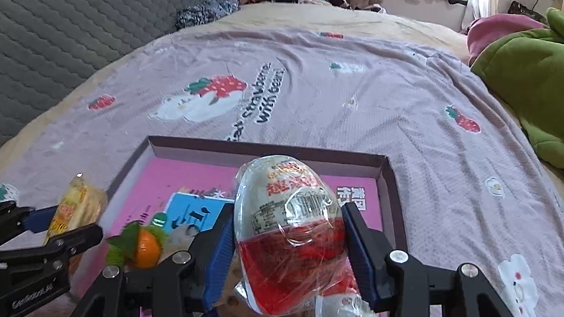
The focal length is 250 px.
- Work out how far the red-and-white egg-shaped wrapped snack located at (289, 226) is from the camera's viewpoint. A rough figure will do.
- about 9 centimetres
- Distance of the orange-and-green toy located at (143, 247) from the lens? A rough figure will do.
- about 17 centimetres
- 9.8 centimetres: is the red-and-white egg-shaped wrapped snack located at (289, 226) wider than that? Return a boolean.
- false
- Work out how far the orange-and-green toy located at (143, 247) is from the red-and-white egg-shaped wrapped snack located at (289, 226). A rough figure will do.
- about 16 centimetres
